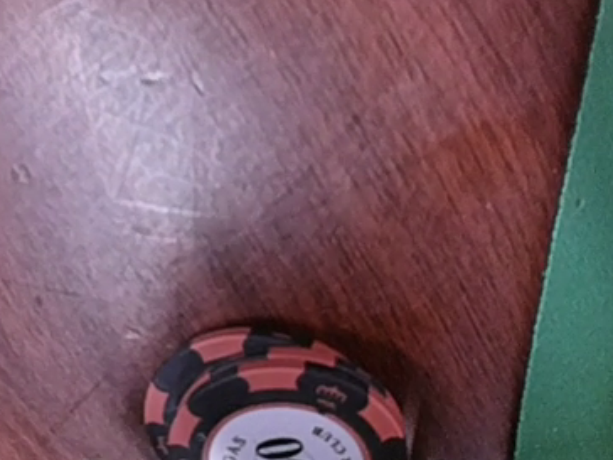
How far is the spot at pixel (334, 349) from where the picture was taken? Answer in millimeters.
~93 millimeters
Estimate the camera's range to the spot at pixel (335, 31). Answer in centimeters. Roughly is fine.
~8 centimeters
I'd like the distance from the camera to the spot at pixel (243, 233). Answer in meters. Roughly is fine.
~0.09 meters
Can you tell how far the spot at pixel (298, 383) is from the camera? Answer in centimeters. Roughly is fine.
~8 centimeters
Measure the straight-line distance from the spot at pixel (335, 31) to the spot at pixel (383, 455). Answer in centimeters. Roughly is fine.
~7 centimeters
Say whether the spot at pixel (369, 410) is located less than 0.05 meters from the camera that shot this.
Nope
